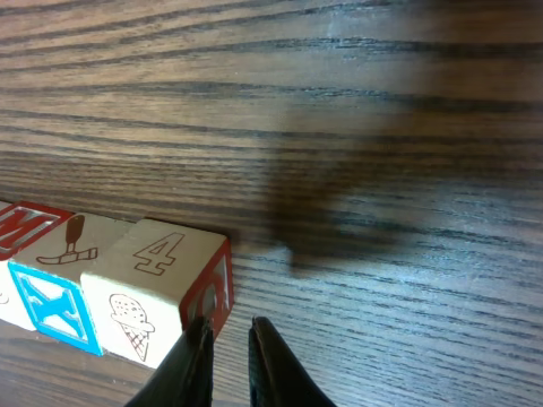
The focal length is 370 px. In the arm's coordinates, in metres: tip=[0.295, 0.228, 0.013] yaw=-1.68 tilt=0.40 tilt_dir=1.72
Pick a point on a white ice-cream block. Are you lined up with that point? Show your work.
White ice-cream block: at (157, 283)
Where the gripper would land: (255, 282)
Gap right in the image ≈ -0.018 m
Gap up in the image ≈ 0.014 m
Image right, in the arm's axes = (cos(yaw), sin(yaw)) = (cos(-1.68), sin(-1.68)) = (-0.109, -0.994)
Image up, in the arm's axes = (-sin(yaw), cos(yaw)) = (0.994, -0.109)
Move = gap right × image right + gap up × image up = -0.018 × (-0.109, -0.994) + 0.014 × (0.994, -0.109) = (0.016, 0.016) m
Goal = tip + move = (0.295, 0.228) + (0.016, 0.016) = (0.311, 0.244) m
Distance to move = √(0.016² + 0.016²) = 0.023 m
Lined up (within 0.02 m)? 0.023 ≥ 0.02, so no
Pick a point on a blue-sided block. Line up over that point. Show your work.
Blue-sided block: at (52, 297)
Where the gripper would land: (255, 282)
Gap right in the image ≈ -0.052 m
Gap up in the image ≈ 0.000 m
Image right, in the arm's axes = (cos(yaw), sin(yaw)) = (cos(-1.68), sin(-1.68)) = (-0.109, -0.994)
Image up, in the arm's axes = (-sin(yaw), cos(yaw)) = (0.994, -0.109)
Move = gap right × image right + gap up × image up = -0.052 × (-0.109, -0.994) + 0.000 × (0.994, -0.109) = (0.006, 0.052) m
Goal = tip + move = (0.295, 0.228) + (0.006, 0.052) = (0.301, 0.280) m
Distance to move = √(0.006² + 0.052²) = 0.052 m
Lined up already (within 0.02 m)? 0.052 ≥ 0.02, so no
